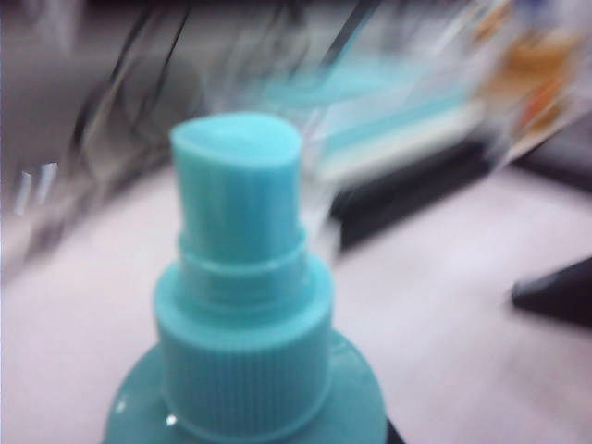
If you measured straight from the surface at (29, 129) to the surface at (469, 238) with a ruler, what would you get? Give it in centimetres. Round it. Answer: 39 centimetres
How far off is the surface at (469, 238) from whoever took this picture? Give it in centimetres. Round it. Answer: 37 centimetres
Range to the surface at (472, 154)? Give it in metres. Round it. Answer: 0.47 metres
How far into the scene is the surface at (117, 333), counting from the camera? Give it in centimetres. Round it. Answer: 26 centimetres
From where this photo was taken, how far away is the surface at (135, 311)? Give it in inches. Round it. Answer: 11 inches
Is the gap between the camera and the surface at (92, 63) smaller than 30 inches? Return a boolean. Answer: true
